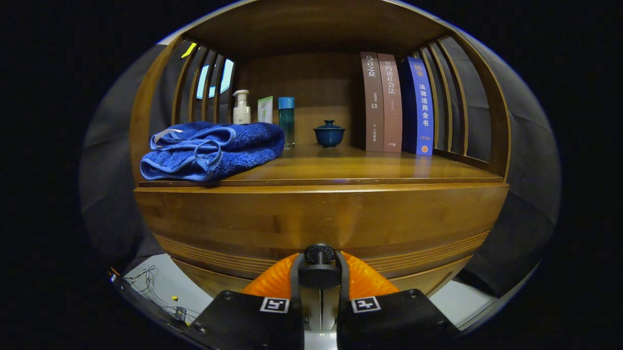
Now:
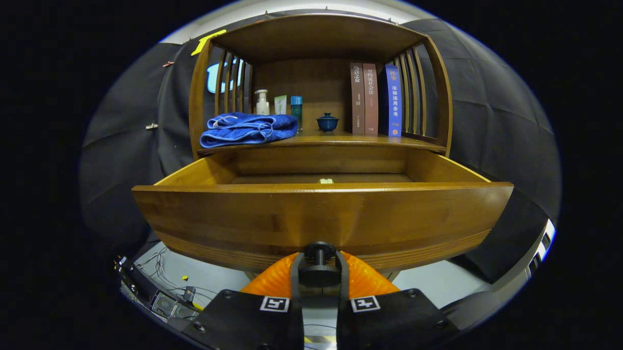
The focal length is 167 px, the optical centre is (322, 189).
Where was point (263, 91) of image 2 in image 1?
[242, 92]
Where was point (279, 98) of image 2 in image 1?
[263, 101]
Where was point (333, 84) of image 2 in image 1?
[336, 84]
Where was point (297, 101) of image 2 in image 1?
[288, 103]
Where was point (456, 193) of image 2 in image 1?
moved
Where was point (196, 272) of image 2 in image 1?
[185, 293]
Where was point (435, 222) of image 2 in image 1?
moved
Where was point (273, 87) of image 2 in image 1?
[259, 88]
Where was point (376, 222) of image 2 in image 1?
moved
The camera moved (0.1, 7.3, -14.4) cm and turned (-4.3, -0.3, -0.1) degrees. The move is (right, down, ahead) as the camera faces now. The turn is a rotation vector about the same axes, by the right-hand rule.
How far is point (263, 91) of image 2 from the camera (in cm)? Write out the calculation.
In image 1: (242, 92)
Lens distortion: too large to triangulate
Depth by eye ~ 42.3 cm
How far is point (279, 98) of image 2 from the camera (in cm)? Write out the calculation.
In image 1: (263, 101)
Lens distortion: too large to triangulate
Depth by eye ~ 45.2 cm
